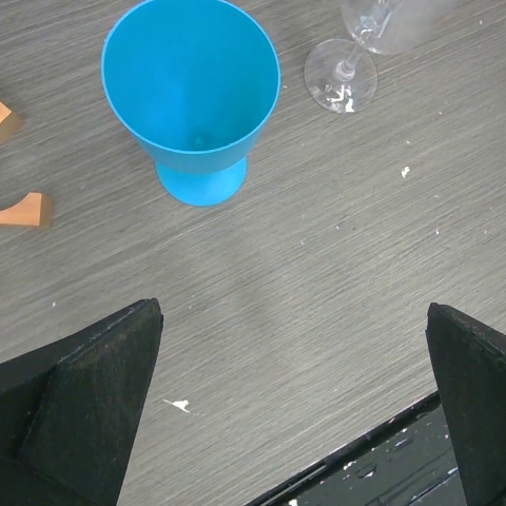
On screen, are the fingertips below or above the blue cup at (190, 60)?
The fingertips appear below the blue cup at (190, 60) in the photo.
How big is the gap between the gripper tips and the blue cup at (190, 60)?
19.4 centimeters away.
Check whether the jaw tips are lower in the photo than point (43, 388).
No.
